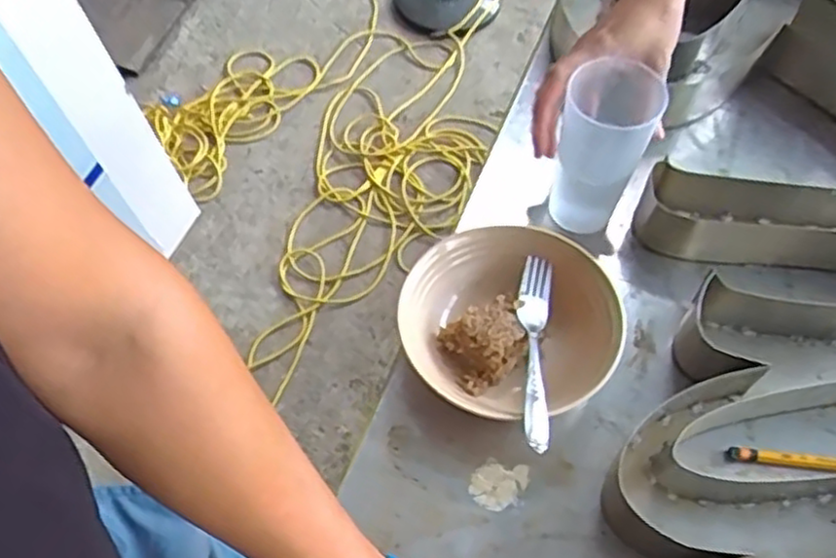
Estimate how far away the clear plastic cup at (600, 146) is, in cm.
60.0
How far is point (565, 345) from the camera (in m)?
0.523
